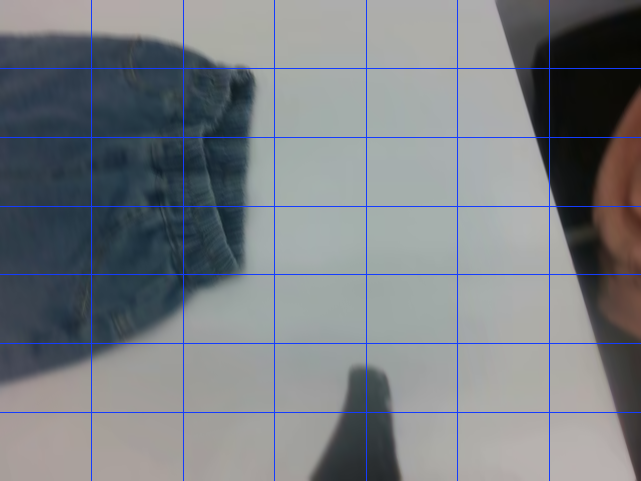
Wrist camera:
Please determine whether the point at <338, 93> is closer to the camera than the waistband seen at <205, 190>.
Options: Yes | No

No

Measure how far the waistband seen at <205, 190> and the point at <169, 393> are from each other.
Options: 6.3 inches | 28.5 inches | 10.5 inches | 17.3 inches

6.3 inches

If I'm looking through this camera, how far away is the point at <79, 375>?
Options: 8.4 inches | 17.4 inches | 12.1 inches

17.4 inches

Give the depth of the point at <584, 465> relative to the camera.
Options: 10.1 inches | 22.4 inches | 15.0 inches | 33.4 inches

15.0 inches

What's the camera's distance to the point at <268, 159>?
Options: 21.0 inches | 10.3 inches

21.0 inches

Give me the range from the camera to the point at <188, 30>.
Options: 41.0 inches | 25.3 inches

25.3 inches

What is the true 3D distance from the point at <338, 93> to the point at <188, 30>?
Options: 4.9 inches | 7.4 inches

7.4 inches

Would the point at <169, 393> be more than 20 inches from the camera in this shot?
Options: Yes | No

No

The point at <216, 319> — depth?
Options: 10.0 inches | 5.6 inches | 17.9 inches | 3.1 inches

17.9 inches

